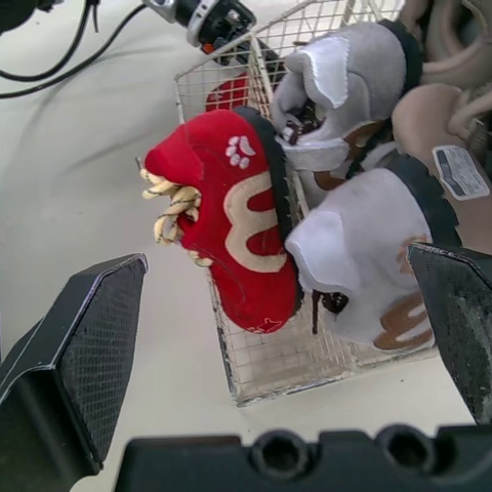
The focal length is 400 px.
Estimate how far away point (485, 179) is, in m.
0.181
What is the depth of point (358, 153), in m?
0.232
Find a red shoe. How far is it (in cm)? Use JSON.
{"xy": [226, 154], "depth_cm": 20.1}
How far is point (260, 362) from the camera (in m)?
0.344
